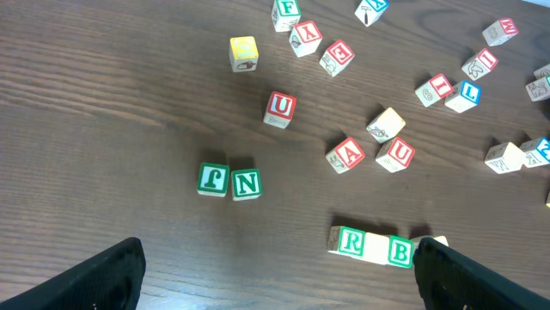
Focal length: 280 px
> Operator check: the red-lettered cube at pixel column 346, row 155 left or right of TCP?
right
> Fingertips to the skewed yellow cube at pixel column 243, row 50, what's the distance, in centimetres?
29.4 centimetres
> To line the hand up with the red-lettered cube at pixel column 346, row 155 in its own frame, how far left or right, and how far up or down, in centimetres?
8.3 centimetres right; 7.3 centimetres down
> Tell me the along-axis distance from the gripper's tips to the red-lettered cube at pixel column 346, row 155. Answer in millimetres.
226 millimetres
